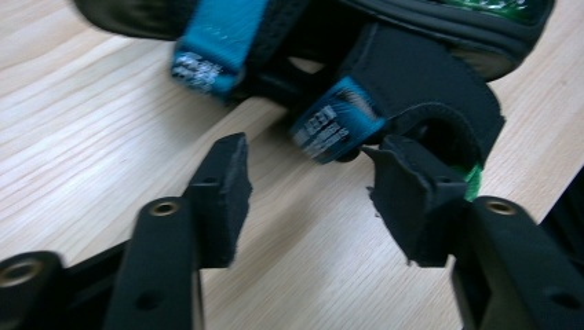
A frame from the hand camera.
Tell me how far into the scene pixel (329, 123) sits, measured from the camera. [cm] About 11.5 cm
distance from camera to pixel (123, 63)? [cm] About 15.7 cm
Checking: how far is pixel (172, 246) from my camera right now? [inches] About 2.4 in
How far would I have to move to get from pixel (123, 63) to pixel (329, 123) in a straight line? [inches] About 4.6 in
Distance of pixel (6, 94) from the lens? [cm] About 14.5 cm
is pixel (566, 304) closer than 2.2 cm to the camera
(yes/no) No
